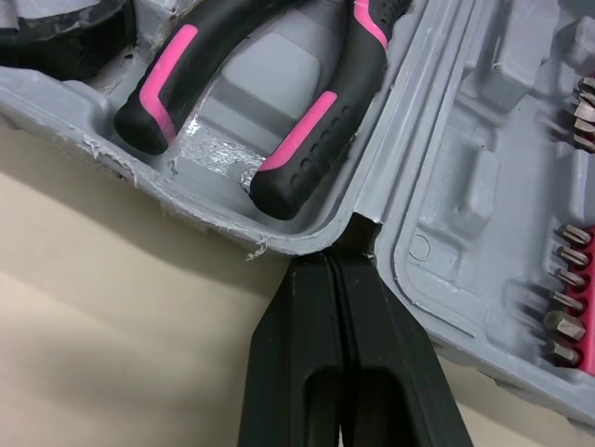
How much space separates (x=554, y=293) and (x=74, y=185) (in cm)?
14.2

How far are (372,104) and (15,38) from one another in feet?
0.283

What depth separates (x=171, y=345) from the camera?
93 mm

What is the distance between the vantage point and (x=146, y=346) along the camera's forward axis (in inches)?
3.60

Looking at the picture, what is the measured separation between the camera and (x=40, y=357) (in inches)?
3.39

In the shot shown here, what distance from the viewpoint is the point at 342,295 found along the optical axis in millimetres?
71

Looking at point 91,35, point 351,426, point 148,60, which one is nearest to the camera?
point 351,426

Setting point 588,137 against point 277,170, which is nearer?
point 277,170

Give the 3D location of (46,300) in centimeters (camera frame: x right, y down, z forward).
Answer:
(-6.4, 1.9, 9.0)

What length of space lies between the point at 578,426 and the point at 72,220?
149 millimetres

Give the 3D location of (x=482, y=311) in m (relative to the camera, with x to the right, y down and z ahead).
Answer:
(0.045, 0.021, 0.087)

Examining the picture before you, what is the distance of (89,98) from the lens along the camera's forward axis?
80mm

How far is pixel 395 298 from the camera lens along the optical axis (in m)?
0.073

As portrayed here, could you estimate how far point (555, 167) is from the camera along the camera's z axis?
12.5 cm

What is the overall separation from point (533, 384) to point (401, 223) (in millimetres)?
50

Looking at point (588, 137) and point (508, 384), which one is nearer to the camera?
point (508, 384)

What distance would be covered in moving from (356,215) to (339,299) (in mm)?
23

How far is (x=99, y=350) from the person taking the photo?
0.292 ft

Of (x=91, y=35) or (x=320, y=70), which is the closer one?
(x=91, y=35)

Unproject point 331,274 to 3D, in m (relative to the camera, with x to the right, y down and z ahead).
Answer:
(0.007, 0.011, 0.078)

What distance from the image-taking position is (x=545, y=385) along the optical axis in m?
0.087

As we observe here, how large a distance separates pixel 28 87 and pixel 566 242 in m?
0.153

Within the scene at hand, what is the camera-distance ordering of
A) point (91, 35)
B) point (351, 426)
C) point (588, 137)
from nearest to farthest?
point (351, 426) < point (91, 35) < point (588, 137)
